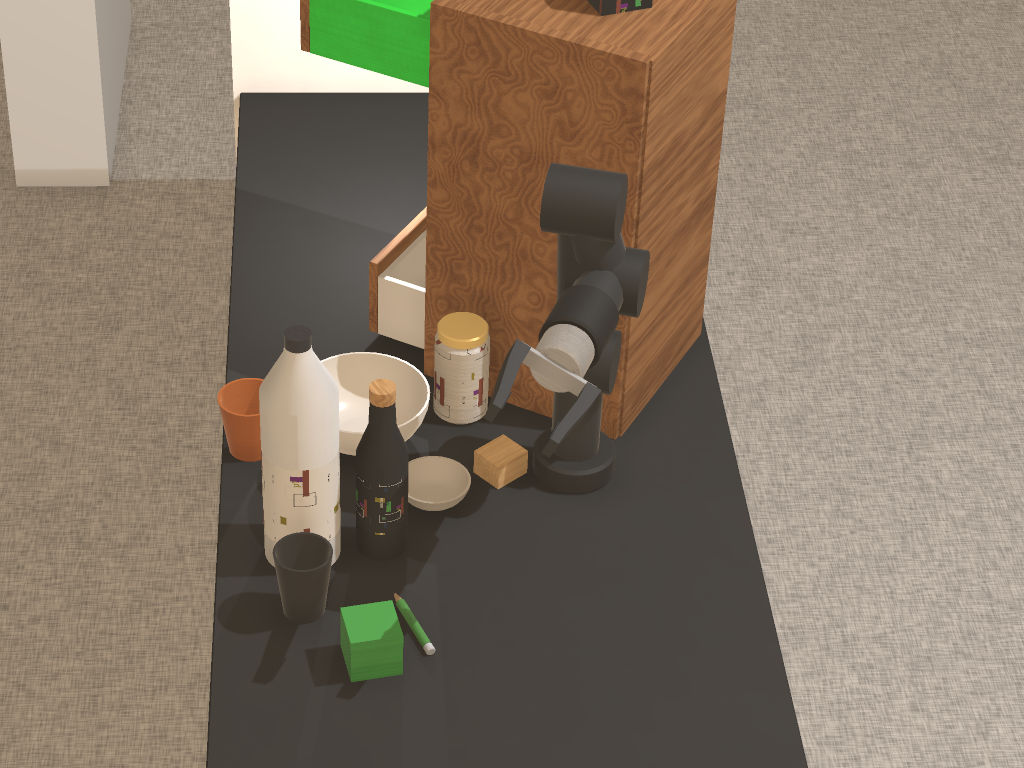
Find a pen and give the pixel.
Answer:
[414, 625]

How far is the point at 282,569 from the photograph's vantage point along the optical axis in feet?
8.246

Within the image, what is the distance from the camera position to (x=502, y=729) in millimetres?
2447

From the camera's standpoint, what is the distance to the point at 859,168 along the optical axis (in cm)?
467.2

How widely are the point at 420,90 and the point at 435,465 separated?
930mm

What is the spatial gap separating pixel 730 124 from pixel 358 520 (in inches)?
92.66

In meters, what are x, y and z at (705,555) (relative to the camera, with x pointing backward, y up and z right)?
(-2.684, -0.201, 0.227)

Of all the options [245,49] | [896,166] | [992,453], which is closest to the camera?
[245,49]

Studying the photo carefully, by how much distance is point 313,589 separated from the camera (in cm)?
253.0

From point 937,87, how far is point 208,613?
2.212 meters

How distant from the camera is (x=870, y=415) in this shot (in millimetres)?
4014

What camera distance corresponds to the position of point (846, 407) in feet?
13.222

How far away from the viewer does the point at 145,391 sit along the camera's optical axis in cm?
399.1

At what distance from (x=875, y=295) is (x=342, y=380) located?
1.707 m

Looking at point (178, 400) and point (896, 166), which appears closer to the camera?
point (178, 400)

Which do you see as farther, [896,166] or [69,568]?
[896,166]

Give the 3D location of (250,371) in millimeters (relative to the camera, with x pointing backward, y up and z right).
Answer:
(-2935, 16, -335)

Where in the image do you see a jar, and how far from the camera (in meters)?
(461,368), 2.803 meters

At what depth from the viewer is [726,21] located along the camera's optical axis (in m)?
2.729
